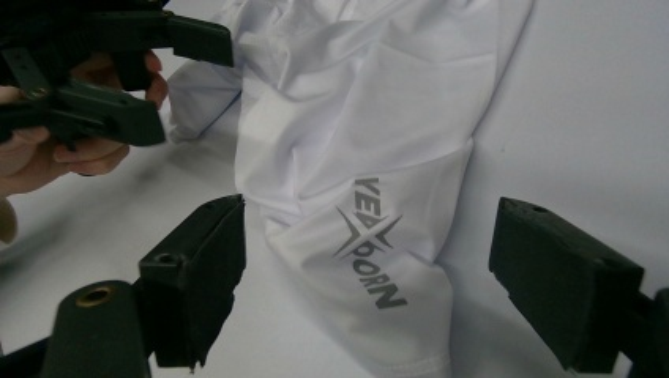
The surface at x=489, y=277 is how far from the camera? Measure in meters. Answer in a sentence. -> From the viewpoint of this photo, the surface at x=489, y=277 is 0.135 m away.
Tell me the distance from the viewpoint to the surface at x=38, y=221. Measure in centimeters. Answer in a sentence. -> The depth of the surface at x=38, y=221 is 33.8 cm.
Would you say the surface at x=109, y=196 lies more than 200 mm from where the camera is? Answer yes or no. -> Yes.
